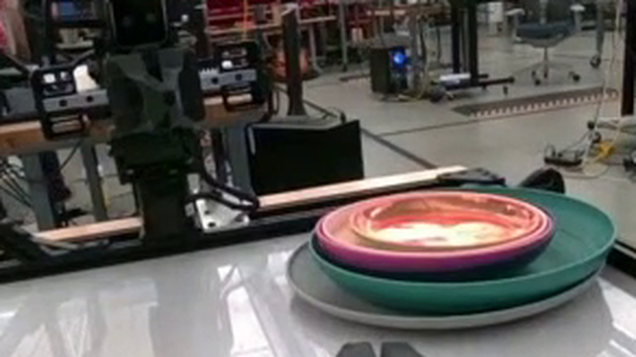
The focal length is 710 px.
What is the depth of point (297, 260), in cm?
62.7
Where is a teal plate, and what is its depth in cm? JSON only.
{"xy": [571, 260], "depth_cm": 53.1}
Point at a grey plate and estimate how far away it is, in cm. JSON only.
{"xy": [319, 292], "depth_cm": 56.3}
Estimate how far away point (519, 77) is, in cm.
534.8
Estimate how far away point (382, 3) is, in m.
4.984
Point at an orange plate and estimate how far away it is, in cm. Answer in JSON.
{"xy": [449, 220], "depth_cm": 59.8}
